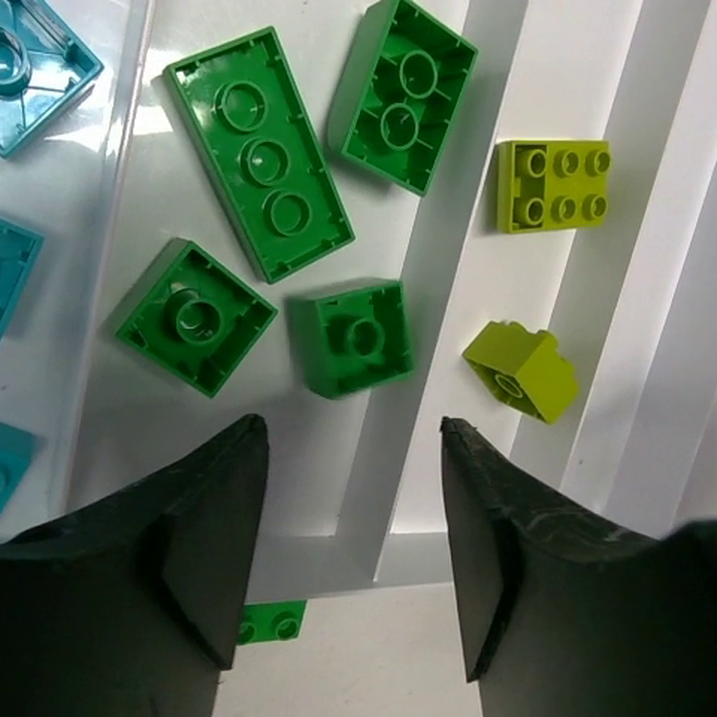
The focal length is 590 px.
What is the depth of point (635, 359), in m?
0.290
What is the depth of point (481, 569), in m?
0.091
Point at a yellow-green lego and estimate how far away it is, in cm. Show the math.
Position in the image: (516, 362)
Endpoints: (484, 330), (568, 406)
Size in the image = sqrt((568 - 484)**2 + (406 - 330)**2) = 113 px
Real size ~ 4.4 cm
Distance from the camera = focal length * real size / size in the image = 590 * 4.4 / 113 = 23.0 cm
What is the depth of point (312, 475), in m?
0.216
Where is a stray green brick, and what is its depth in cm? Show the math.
Position in the image: (410, 66)
Endpoints: (344, 71), (456, 113)
Size in the image = sqrt((456 - 344)**2 + (113 - 71)**2) = 120 px
Real size ~ 3.6 cm
Distance from the camera = focal length * real size / size in the image = 590 * 3.6 / 120 = 17.7 cm
